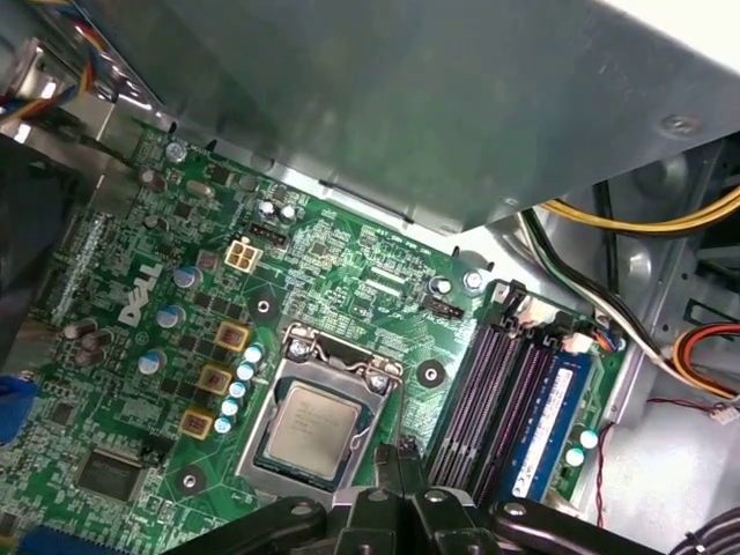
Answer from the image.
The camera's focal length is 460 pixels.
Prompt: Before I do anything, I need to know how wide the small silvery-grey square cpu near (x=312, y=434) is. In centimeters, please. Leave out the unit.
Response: 3.0

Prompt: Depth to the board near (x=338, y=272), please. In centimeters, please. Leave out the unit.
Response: 19.1

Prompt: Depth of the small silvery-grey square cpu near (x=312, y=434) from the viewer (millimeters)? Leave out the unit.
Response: 183

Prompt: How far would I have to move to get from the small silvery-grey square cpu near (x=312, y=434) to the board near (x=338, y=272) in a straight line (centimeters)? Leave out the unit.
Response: 6.6

